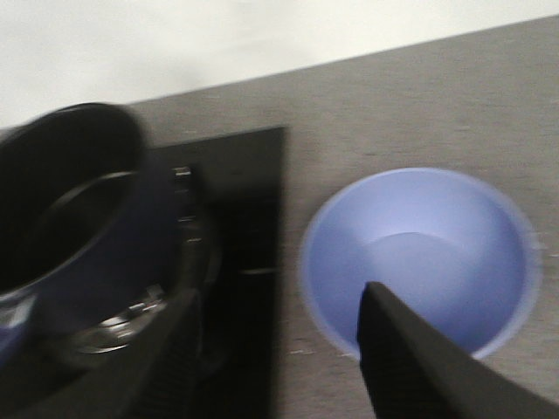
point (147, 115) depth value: 58 centimeters
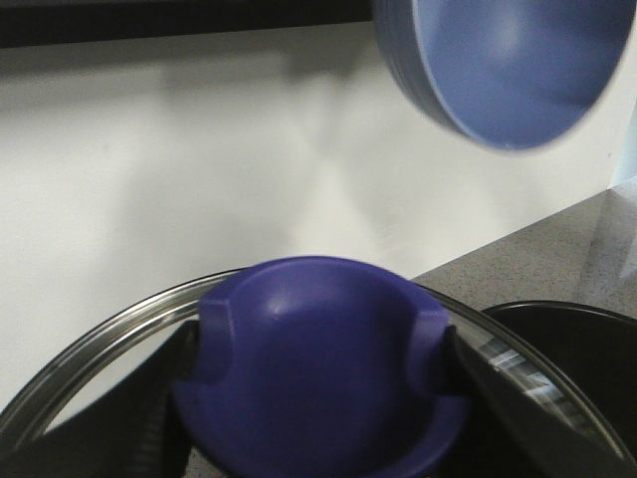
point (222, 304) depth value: 11 centimeters
